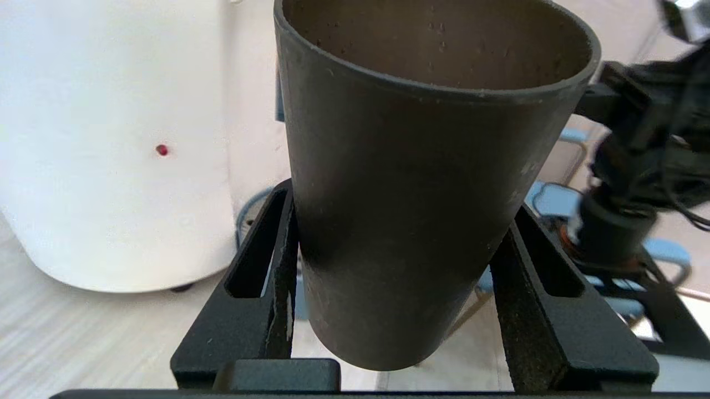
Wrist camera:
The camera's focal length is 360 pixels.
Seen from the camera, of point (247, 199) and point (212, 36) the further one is point (247, 199).
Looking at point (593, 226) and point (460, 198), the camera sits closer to point (460, 198).
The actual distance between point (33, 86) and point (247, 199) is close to 0.150 m.
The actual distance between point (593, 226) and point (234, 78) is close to 0.433 m.
